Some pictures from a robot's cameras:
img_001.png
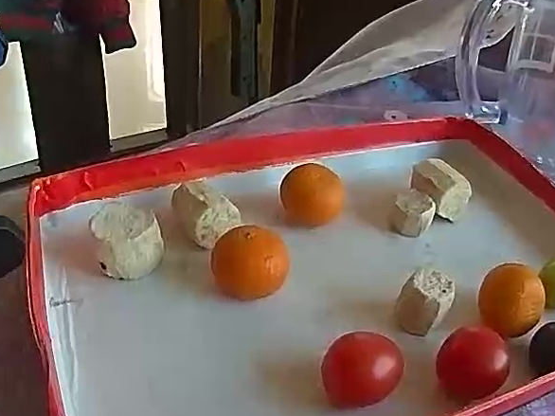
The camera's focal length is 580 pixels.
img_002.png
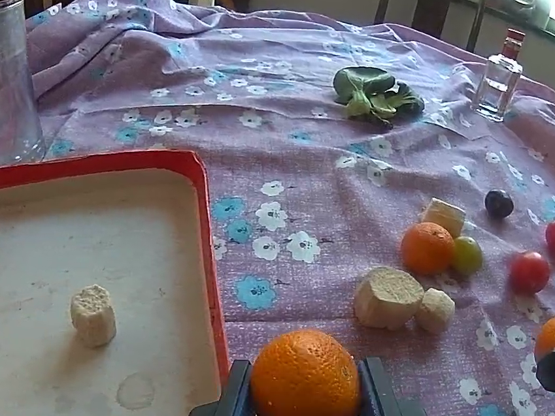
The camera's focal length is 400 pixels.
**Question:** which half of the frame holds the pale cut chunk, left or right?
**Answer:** right

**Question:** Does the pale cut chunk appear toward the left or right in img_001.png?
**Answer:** left

